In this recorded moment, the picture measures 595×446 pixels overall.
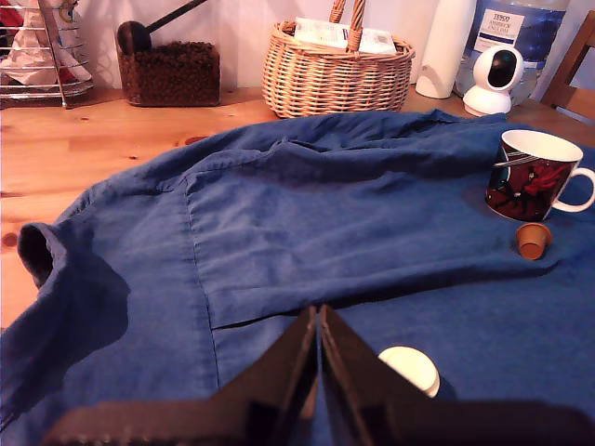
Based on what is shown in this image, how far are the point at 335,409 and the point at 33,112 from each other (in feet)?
2.049

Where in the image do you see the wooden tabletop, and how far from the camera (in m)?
[112, 140], 0.522 m

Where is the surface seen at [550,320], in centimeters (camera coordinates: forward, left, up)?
(33.5, -19.9, -7.4)

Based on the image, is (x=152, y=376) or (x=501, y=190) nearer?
(x=152, y=376)

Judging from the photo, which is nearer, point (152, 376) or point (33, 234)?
point (152, 376)

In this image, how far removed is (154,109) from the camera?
2.036ft

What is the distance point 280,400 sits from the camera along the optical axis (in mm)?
75

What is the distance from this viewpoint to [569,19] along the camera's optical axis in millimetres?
877

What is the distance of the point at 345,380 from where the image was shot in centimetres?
8.4

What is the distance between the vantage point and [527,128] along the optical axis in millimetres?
564

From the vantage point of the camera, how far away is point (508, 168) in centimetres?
44.7

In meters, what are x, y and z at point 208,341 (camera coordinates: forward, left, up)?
(0.279, 0.061, -0.076)

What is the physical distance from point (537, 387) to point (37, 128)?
59.1 cm

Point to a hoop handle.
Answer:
(356, 26)

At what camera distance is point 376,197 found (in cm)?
46.5

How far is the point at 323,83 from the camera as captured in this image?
56.5 cm

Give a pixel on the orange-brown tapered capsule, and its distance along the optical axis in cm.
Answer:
(534,239), 39.4 cm

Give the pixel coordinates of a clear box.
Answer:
(168, 72)

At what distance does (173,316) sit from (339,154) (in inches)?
10.04

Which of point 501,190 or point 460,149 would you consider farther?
point 460,149

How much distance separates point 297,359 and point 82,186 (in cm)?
41.1
